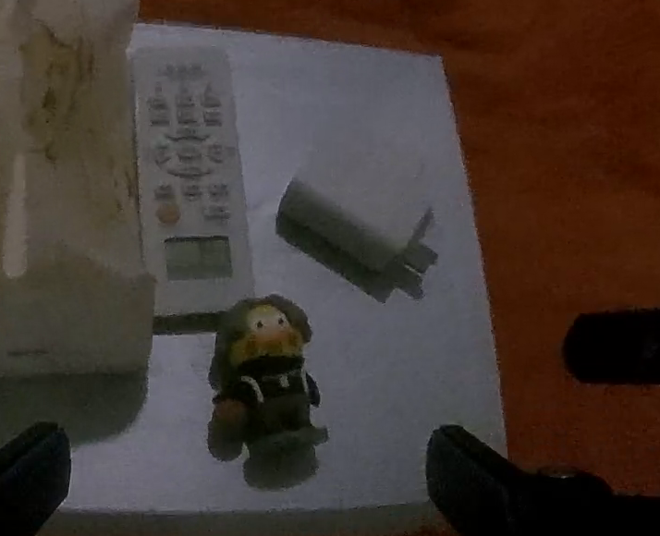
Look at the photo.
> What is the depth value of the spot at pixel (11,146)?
0.186 meters
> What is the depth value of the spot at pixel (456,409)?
0.303 meters
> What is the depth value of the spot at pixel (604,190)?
0.428 meters
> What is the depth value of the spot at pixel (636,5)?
0.511 meters
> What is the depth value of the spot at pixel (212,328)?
0.280 meters
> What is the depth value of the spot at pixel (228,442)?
0.266 meters
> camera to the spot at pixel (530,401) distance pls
0.348 meters
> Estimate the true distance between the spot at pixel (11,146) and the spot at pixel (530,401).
0.278 meters
